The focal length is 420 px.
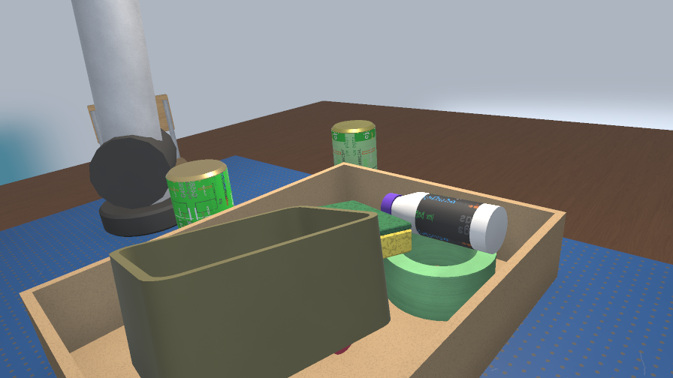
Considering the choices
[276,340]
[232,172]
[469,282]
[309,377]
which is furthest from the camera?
[232,172]

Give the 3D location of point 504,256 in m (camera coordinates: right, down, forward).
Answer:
(0.187, 0.076, 0.464)

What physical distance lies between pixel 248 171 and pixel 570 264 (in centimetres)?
59.4

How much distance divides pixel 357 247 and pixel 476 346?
0.119 metres

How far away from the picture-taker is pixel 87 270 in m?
0.378

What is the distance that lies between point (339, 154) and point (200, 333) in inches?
16.58

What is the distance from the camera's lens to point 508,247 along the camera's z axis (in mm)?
457

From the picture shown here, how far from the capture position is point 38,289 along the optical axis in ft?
1.157

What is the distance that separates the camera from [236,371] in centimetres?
23.1

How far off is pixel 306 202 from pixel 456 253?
20.9cm

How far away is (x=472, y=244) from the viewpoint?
378 millimetres

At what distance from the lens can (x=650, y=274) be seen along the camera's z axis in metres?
0.431

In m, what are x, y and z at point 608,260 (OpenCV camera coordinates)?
(0.300, 0.079, 0.459)

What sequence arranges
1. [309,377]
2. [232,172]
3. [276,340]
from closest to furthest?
1. [276,340]
2. [309,377]
3. [232,172]

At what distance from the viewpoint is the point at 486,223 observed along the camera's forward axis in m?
0.364

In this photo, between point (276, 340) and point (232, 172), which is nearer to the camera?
point (276, 340)

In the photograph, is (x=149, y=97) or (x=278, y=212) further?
(x=149, y=97)

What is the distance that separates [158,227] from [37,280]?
154 millimetres

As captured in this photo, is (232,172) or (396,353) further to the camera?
(232,172)

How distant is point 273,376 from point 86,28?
0.508 metres

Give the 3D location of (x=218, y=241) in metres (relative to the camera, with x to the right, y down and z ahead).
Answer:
(-0.098, 0.044, 0.345)

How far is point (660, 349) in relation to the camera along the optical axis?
338 millimetres

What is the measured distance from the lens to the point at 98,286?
38.8 centimetres
